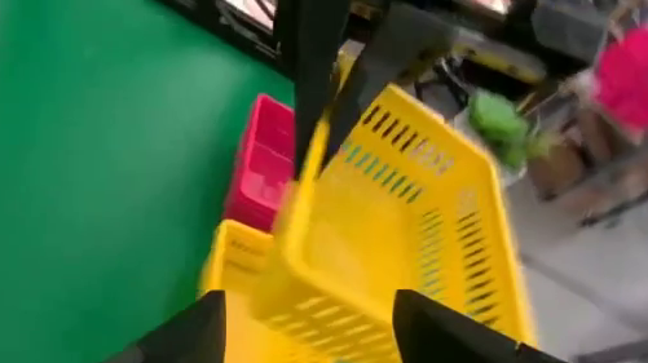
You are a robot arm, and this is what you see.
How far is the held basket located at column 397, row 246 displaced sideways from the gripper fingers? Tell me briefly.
Just about 6.4 centimeters to the right.
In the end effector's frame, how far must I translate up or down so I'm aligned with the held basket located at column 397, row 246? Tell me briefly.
You'd move 3.8 centimeters down.
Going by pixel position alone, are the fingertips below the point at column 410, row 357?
No.
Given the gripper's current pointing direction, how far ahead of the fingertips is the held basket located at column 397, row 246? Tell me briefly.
Around 13.5 centimeters forward.
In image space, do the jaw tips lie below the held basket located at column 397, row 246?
Yes.
